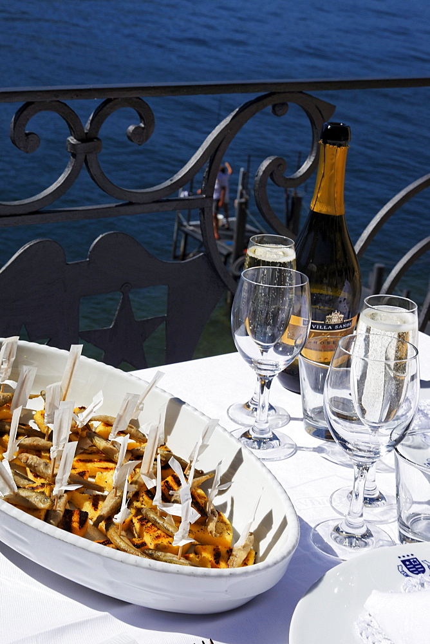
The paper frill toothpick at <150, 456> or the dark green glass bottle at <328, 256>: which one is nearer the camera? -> The paper frill toothpick.
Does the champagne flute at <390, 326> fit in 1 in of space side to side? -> No.
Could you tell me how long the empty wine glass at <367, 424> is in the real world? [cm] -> 18.2 cm.
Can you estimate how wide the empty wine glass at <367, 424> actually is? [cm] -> 6.5 cm.
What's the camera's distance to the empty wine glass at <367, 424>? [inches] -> 34.1 in.
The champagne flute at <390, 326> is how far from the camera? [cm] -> 95.8 cm.
